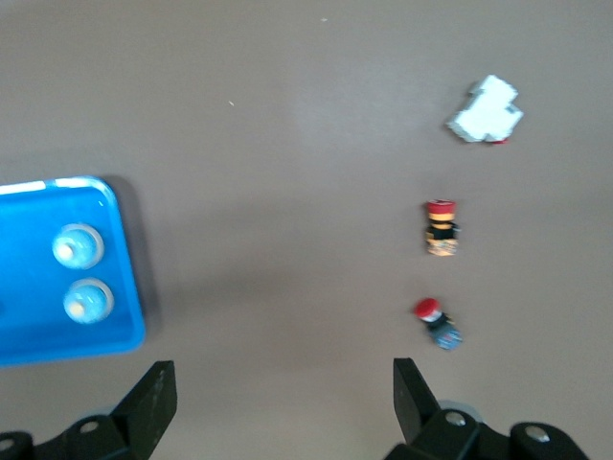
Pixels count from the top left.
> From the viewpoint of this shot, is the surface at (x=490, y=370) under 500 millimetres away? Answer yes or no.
No.
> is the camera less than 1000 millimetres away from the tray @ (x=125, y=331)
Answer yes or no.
Yes.
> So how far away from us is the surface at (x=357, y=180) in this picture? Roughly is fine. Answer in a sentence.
From where the picture was taken, the surface at (x=357, y=180) is about 533 millimetres away.
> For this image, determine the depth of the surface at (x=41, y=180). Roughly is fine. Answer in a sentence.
The image puts the surface at (x=41, y=180) at a depth of 530 millimetres.
